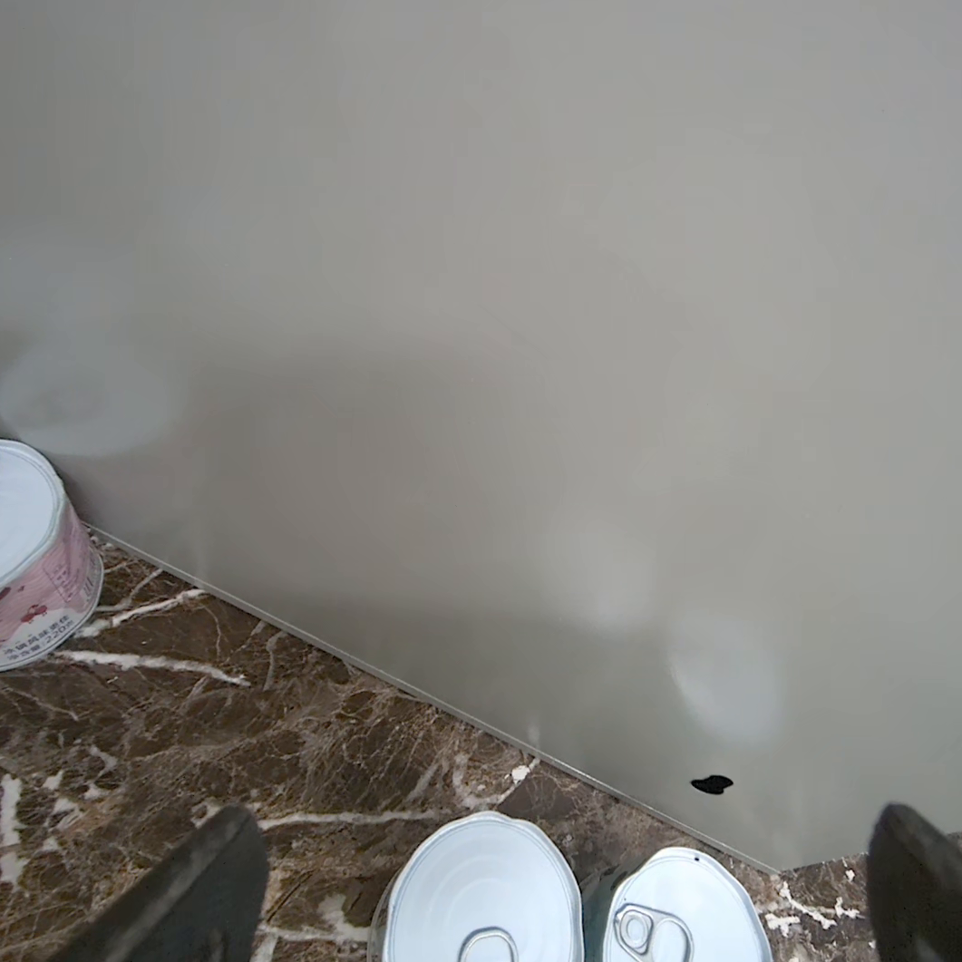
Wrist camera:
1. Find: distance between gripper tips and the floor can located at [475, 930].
roughly 163 mm
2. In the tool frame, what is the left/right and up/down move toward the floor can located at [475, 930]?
left by 30 mm, down by 144 mm
